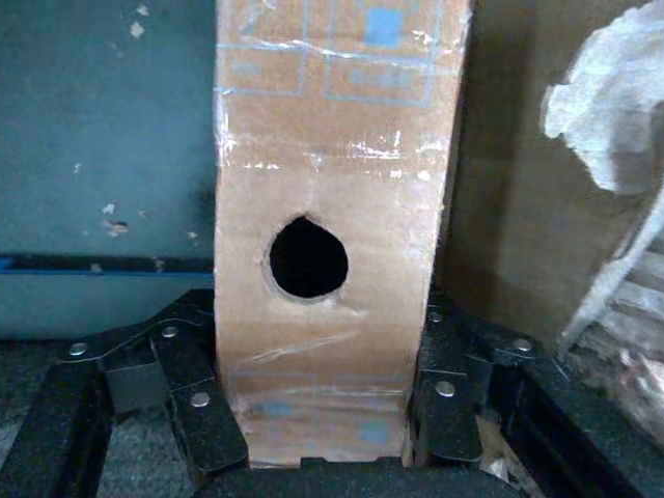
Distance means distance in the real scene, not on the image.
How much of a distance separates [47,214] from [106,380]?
0.544ft

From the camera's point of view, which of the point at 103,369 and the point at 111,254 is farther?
the point at 111,254

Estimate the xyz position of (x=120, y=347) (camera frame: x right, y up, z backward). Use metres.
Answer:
(-0.052, -0.024, -0.107)

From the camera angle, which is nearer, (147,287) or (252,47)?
(252,47)

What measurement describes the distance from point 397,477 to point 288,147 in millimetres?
66

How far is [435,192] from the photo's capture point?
102 millimetres

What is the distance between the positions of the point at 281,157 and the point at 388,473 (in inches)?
2.54

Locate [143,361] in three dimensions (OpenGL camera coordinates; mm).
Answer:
(-46, -27, -106)

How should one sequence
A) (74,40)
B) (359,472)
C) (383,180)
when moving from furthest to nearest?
1. (74,40)
2. (383,180)
3. (359,472)

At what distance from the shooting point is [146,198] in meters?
0.233

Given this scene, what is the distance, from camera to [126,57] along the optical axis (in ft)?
0.712

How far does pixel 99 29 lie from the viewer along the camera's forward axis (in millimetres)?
212

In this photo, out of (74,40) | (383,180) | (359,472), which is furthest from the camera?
(74,40)

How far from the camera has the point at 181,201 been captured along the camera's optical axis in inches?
9.32

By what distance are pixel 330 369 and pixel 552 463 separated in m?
0.051

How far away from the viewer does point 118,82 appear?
219mm

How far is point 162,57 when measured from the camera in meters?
0.220

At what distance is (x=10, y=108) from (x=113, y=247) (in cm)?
8.5

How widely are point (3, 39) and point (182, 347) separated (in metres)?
0.203

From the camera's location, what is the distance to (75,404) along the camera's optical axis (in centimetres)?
8.7

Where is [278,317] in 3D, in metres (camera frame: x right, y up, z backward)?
(-0.013, -0.017, -0.108)

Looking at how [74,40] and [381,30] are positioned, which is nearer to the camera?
[381,30]

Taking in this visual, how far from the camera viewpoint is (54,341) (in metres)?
0.222
